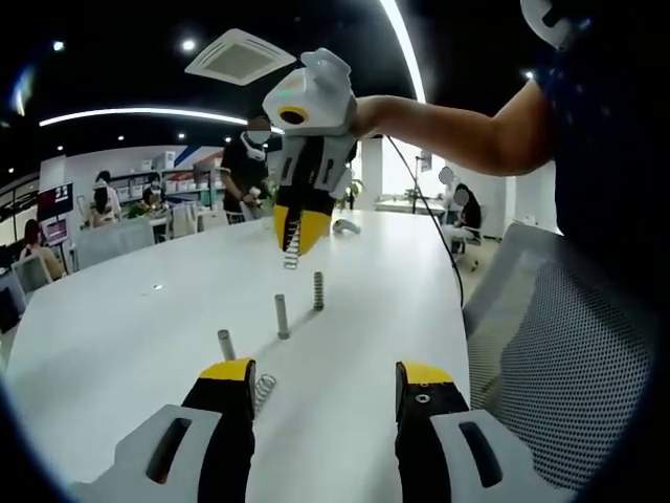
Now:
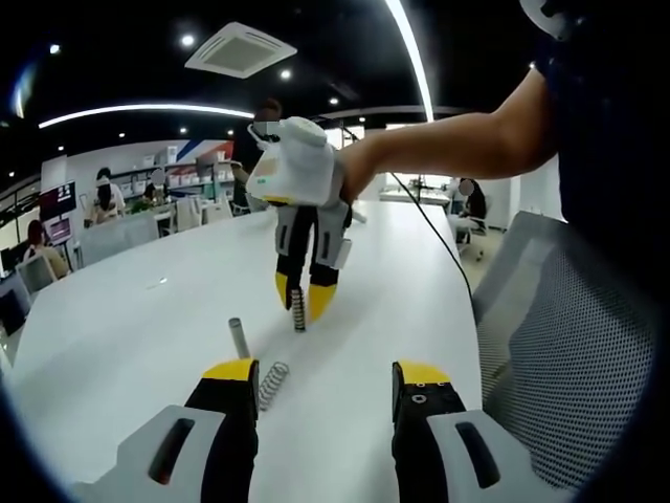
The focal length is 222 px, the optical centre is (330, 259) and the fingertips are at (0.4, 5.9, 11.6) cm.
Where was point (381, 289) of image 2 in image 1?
[374, 297]
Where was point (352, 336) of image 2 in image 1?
[343, 344]
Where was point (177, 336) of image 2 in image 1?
[170, 344]
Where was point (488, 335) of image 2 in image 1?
[478, 349]
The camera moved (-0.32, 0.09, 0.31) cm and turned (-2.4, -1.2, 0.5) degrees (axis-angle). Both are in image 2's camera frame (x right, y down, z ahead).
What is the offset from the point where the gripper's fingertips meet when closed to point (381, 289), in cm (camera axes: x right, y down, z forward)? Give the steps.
Same point in image 1: (374, 297)
Lens distortion: small
Without the rotation = (374, 297) rotated by (2.4, 1.2, -0.5) degrees = (379, 287)
Disparity in x = 379 − 381 = -2 px, too small to triangulate
Depth by eye ≈ 35.4 cm
Right of the camera ≈ 8.3 cm
Down from the camera ≈ 5.0 cm
From the fingertips = (right, down, depth) − fingertips = (8.3, 5.0, 35.4) − (0.4, 5.9, 11.6) = (7.9, -0.9, 23.8) cm
Between the fingers? no
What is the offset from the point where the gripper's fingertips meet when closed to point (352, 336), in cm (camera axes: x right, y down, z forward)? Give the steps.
Same point in image 1: (343, 344)
Lens distortion: small
Without the rotation = (343, 344) rotated by (2.4, 1.2, -0.5) degrees = (348, 333)
Disparity in x = 348 − 352 = -4 px, too small to triangulate
Depth by eye ≈ 24.5 cm
Right of the camera ≈ 2.5 cm
Down from the camera ≈ 9.0 cm
From the fingertips = (right, down, depth) − fingertips = (2.5, 9.0, 24.5) − (0.4, 5.9, 11.6) = (2.1, 3.1, 12.9) cm
Between the fingers? no
